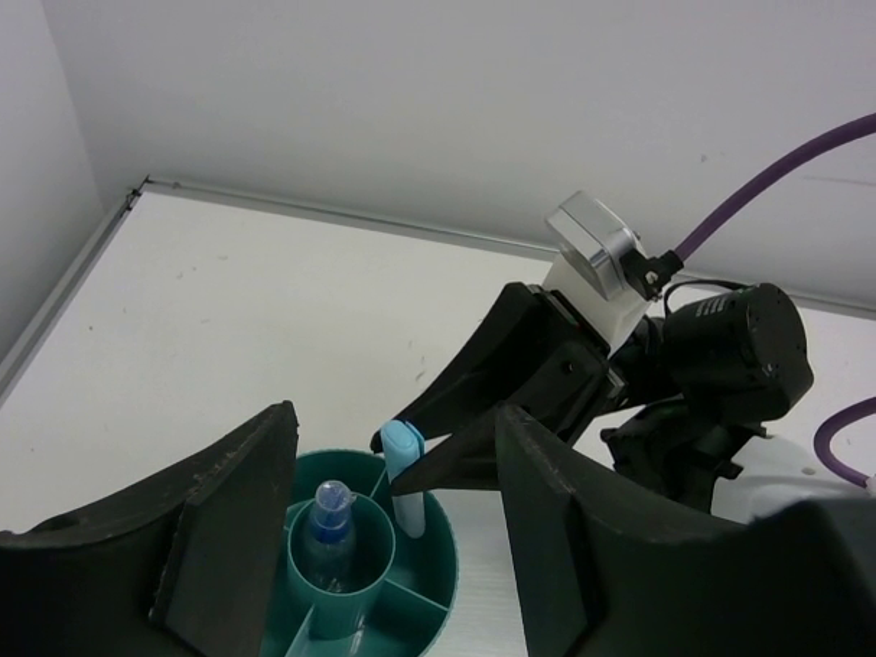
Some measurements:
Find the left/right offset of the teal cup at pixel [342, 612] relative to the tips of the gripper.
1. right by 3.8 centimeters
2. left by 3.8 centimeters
2
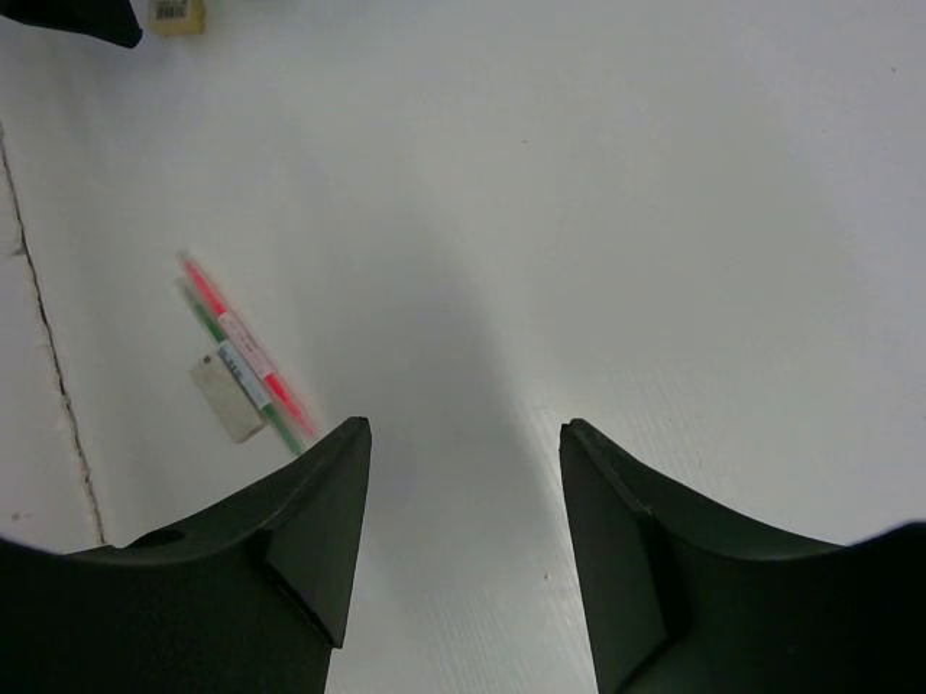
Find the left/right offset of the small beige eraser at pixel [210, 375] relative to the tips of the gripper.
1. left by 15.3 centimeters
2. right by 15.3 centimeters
1
